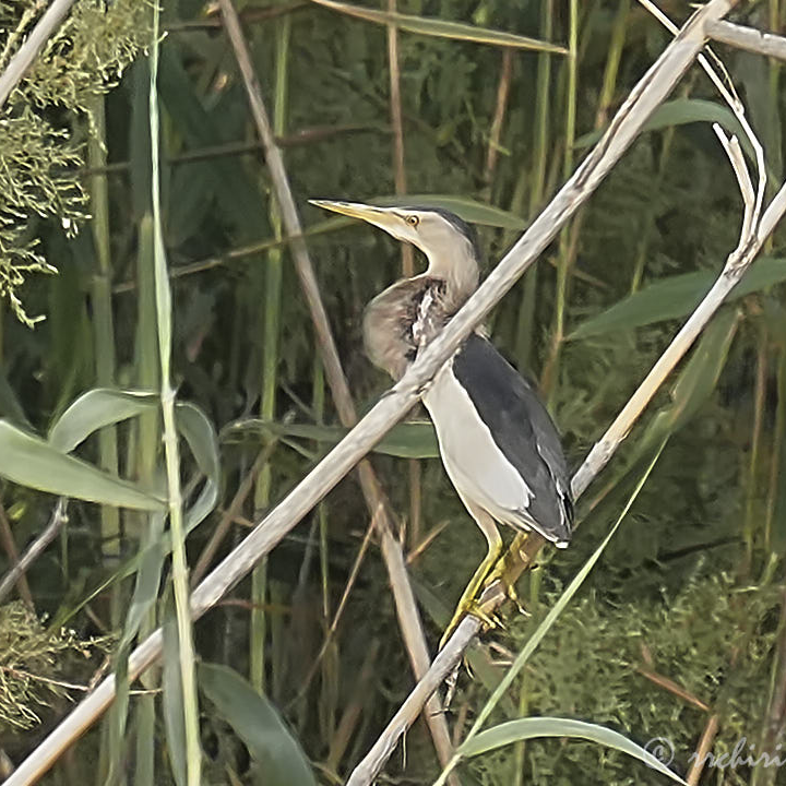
Input: Which is closer: the point at (206, 384), the little bittern seen at (467, 393)?
Output: It looks like the little bittern seen at (467, 393) is nearer.
Input: Which is closer: the point at (14, 665), the point at (344, 260)?
Output: It looks like the point at (14, 665) is nearer.
Input: How far is it from the point at (14, 665) over to the curved green leaf seen at (685, 297)? No need to be exact.
Output: That's roughly 0.5 metres.
Input: depth from camera for the curved green leaf seen at (685, 297)
No need to be exact.
Output: That's 1.5 metres.
